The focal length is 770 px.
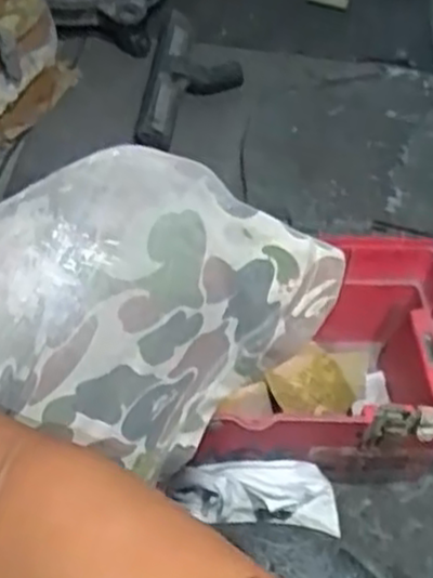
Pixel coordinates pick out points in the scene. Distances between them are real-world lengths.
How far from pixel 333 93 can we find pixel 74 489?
972 millimetres

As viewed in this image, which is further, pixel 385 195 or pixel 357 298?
pixel 385 195

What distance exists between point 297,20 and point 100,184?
1132 millimetres

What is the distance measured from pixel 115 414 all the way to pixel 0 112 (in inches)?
31.60

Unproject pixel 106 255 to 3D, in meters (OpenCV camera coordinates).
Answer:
(-0.047, -0.014, 0.328)

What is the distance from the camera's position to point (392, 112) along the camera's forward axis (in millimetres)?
1209

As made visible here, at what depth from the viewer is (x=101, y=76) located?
47.96 inches

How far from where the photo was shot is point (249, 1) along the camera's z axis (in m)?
1.37

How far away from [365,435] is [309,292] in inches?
14.98

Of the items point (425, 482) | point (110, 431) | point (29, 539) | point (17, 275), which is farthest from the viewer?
point (425, 482)

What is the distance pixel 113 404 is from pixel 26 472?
0.187ft

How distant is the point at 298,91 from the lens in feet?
3.91

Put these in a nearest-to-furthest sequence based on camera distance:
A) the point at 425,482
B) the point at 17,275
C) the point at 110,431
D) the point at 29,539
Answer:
the point at 29,539
the point at 17,275
the point at 110,431
the point at 425,482

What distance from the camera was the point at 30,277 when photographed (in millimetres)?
334

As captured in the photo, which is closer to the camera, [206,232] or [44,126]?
[206,232]

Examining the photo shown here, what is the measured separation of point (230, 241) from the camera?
1.150 feet

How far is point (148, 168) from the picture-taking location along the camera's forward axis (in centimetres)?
35.1

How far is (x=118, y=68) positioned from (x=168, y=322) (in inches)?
37.86

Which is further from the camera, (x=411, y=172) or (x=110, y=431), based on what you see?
(x=411, y=172)

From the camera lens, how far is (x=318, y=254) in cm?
37.6

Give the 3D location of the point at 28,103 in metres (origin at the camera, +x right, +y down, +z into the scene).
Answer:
(-0.284, -0.281, 1.133)

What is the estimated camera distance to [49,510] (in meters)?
0.30

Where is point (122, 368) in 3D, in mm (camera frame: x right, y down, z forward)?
(-43, 36, 351)
